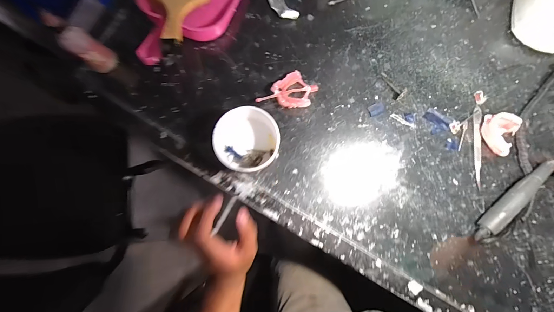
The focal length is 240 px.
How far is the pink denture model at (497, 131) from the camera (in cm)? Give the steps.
Edge pixels: (512, 113), (495, 154)
Actual size across the view ≈ 7.2 cm
Size in the image = √((512 - 495)² + (154 - 113)²) = 44 px
Distance = focal length × actual size / size in the image = 240 × 7.2 / 44 = 39.3 cm
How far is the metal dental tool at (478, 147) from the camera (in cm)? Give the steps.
Edge pixels: (477, 104), (477, 187)
Actual size across the view ≈ 13.6 cm
Size in the image = 187 - 104 = 83 px
Distance = focal length × actual size / size in the image = 240 × 13.6 / 83 = 39.3 cm
